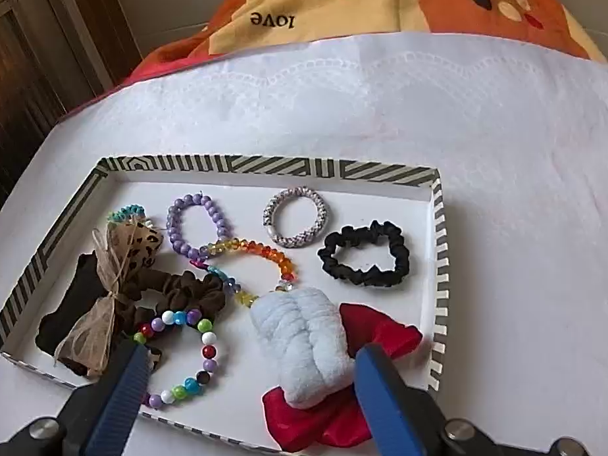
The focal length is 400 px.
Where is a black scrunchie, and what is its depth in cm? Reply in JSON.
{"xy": [373, 277], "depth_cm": 26.3}
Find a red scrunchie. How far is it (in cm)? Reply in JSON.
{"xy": [337, 422], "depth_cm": 20.3}
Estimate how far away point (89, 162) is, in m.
0.45
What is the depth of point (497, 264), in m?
0.26
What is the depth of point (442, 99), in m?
0.34
